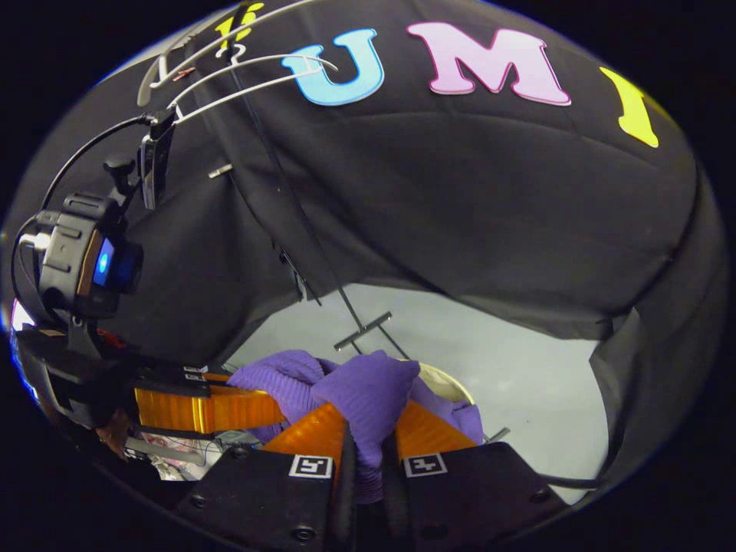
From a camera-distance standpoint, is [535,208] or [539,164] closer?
[539,164]

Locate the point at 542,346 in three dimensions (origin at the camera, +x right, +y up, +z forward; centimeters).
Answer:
(58.5, -26.0, 63.4)

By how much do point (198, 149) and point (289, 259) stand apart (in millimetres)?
707

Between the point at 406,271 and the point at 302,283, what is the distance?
52.1 cm

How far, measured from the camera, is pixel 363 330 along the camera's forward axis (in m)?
0.835

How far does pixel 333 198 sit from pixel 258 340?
88.4 centimetres

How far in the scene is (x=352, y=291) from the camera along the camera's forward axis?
1.094m

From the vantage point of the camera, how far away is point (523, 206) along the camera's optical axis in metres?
0.543

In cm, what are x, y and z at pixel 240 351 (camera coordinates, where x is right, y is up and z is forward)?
(-69.8, -46.5, 115.0)

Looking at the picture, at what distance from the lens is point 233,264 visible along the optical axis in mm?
997

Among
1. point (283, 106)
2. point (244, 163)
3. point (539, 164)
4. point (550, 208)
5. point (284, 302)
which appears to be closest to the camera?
point (539, 164)

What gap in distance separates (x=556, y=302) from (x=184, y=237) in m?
1.460

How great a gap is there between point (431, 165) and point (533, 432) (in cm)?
93.0

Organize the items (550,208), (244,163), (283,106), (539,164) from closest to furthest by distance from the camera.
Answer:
1. (539,164)
2. (550,208)
3. (283,106)
4. (244,163)

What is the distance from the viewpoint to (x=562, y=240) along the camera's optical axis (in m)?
0.545

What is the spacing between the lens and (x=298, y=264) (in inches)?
44.02

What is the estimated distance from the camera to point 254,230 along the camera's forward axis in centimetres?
99.0

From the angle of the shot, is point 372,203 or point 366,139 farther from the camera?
point 372,203

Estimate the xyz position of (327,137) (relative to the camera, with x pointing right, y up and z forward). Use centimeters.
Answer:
(-12.0, 47.8, 62.7)

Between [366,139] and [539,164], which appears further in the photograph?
[366,139]

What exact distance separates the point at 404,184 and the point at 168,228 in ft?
2.908

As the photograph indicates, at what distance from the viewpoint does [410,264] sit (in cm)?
91.2

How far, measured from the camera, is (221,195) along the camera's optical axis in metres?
0.809
